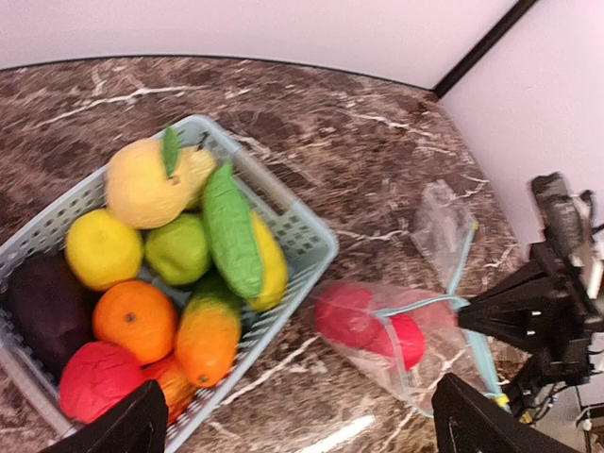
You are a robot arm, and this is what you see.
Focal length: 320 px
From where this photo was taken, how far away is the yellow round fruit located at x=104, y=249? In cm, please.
23.9 centimeters.
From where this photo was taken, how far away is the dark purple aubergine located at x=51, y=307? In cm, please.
20.1 centimeters.
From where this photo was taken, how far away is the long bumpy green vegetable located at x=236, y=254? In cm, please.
26.4 centimeters.
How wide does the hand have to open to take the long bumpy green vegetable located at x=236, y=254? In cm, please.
3.8 centimeters.
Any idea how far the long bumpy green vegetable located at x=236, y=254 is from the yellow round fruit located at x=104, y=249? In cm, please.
11.4 centimeters.
